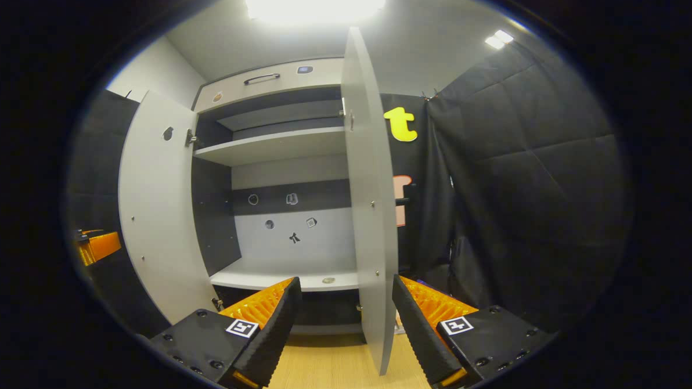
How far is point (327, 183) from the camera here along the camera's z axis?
0.662 meters

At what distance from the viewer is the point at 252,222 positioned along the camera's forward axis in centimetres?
60.9

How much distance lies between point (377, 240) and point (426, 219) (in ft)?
3.061

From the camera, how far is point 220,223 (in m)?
0.520

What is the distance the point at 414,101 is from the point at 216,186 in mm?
1260

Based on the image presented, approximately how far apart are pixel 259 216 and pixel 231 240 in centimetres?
15.1

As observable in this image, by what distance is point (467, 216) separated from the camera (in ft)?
2.777

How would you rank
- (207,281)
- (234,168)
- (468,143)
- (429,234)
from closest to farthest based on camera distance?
(207,281)
(234,168)
(468,143)
(429,234)

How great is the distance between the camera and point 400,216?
0.994 metres

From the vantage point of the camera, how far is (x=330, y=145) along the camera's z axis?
0.520 metres

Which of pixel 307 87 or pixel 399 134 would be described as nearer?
pixel 307 87

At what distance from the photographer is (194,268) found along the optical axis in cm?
35.2

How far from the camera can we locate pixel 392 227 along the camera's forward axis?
0.560 feet

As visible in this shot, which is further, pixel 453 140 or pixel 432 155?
pixel 432 155

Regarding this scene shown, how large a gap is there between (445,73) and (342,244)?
1516mm

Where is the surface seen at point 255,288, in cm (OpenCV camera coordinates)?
(-25.0, 28.8, 40.6)

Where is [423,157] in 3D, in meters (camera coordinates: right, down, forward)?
(0.465, -0.255, 1.035)

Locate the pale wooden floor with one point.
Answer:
(333,366)
